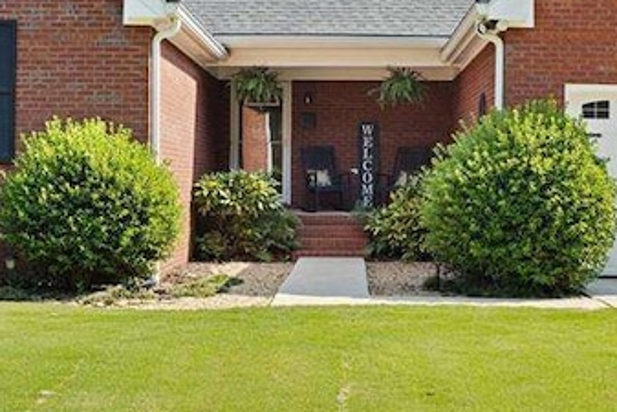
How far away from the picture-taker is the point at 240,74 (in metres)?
15.7

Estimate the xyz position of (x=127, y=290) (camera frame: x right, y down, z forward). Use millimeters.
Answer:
(-1911, 886, 10794)

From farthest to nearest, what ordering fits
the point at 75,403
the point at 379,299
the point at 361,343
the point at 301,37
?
the point at 301,37
the point at 379,299
the point at 361,343
the point at 75,403

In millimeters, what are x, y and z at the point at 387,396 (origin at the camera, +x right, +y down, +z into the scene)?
(469, 1130, 6031)

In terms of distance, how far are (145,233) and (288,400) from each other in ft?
16.5

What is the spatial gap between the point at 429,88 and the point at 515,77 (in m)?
4.84

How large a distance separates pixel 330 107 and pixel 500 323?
8.88m

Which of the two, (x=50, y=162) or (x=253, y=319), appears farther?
(x=50, y=162)

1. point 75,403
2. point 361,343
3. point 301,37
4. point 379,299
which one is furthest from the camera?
point 301,37

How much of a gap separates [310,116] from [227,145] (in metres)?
1.46

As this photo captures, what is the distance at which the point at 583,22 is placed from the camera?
11847 mm

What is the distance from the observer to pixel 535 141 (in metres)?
10.4

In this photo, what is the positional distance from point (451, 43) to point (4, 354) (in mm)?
8294

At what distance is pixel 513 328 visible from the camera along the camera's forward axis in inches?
325

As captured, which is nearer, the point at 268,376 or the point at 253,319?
the point at 268,376

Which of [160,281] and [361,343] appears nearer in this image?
[361,343]

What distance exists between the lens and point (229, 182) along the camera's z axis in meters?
14.4

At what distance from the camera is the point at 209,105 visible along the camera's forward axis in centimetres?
1572

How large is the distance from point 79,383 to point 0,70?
20.6 feet

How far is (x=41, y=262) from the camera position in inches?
436

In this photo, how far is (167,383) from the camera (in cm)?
643

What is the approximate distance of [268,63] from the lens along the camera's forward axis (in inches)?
595

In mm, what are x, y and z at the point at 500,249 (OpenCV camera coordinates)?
(1960, 448, 10243)
